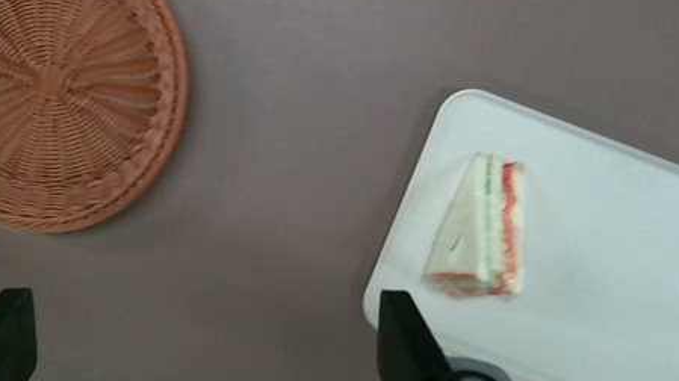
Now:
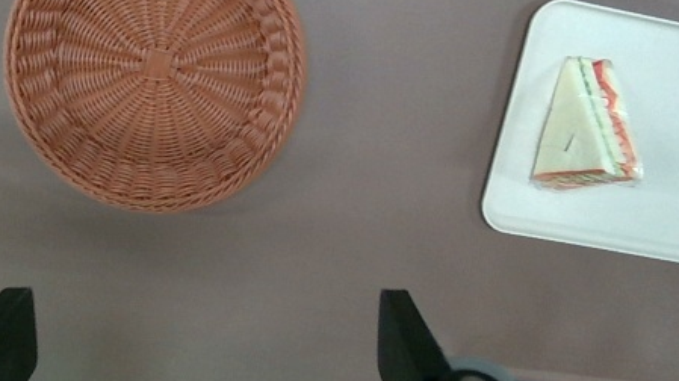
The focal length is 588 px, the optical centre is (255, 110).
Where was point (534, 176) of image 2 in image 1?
[426, 275]
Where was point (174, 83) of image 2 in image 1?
[63, 104]
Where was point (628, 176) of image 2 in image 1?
[503, 287]
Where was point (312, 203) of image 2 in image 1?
[184, 256]
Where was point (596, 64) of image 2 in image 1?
[507, 165]
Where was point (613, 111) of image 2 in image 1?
[508, 216]
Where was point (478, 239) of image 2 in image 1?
[355, 333]
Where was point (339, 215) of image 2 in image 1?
[210, 276]
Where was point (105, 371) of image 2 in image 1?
out of view
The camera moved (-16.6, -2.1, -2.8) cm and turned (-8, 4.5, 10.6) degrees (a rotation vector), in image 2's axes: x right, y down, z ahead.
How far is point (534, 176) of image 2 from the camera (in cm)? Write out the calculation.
Same point in image 1: (426, 275)
Lens distortion: small
With the camera's turn undone = (426, 275) rotated by (8, -4.5, -10.6) degrees = (392, 159)
Disparity in x = 392 − 534 = -142 px
Pixels from centre = 392 − 255 = 137 px
Depth = (focal length × move right − pixels from centre × move ahead) ÷ disparity = (588 × (-16.6) − 137 × (-2.8)) ÷ (-142) = (-9760.8 − (-383.6)) ÷ (-142) = -9377.2 ÷ (-142) = 66.0 cm
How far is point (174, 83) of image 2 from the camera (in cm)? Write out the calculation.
Same point in image 1: (63, 104)
Lens distortion: small
With the camera's turn undone = (63, 104) rotated by (8, -4.5, -10.6) degrees = (4, 62)
Disparity in x = 4 − 174 = -170 px
Pixels from centre = 4 − 255 = -251 px
Depth = (focal length × move right − pixels from centre × move ahead) ÷ disparity = (588 × (-16.6) − (-251) × (-2.8)) ÷ (-170) = (-9760.8 − 702.8) ÷ (-170) = -10463.6 ÷ (-170) = 61.6 cm
